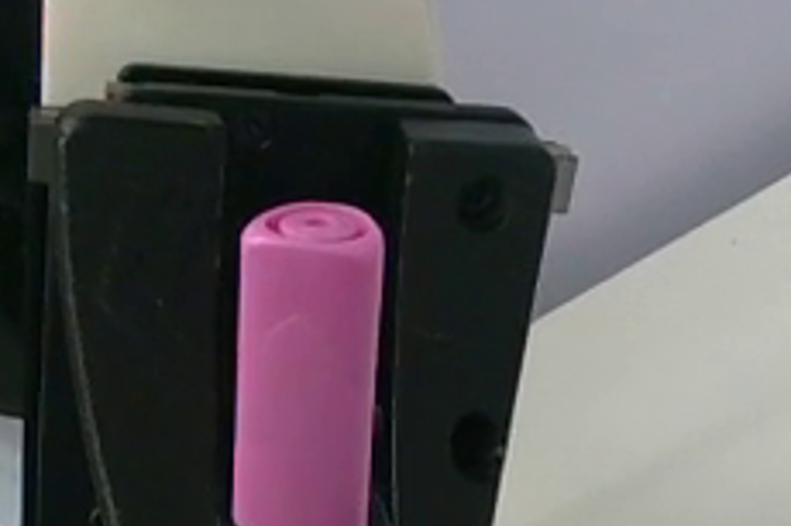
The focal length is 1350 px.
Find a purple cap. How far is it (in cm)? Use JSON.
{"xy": [311, 256], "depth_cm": 11.4}
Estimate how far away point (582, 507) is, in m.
0.654
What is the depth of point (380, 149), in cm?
18.4
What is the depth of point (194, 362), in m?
0.173
